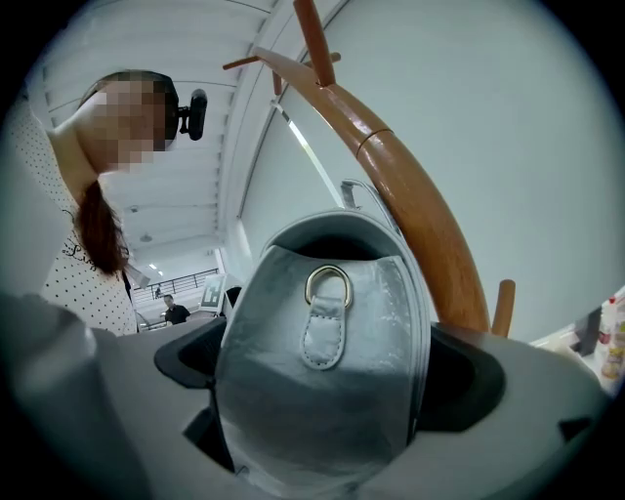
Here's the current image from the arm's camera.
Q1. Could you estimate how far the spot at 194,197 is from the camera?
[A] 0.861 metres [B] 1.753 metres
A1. B

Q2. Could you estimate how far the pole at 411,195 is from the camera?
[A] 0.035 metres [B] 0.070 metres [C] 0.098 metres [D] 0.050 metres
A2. B

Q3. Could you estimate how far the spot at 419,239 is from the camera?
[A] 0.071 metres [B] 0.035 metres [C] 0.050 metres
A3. A

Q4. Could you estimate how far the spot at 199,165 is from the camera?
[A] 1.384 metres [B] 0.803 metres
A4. A

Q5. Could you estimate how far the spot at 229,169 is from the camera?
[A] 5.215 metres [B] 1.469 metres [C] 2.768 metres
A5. B

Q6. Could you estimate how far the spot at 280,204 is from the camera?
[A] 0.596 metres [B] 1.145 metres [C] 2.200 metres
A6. B

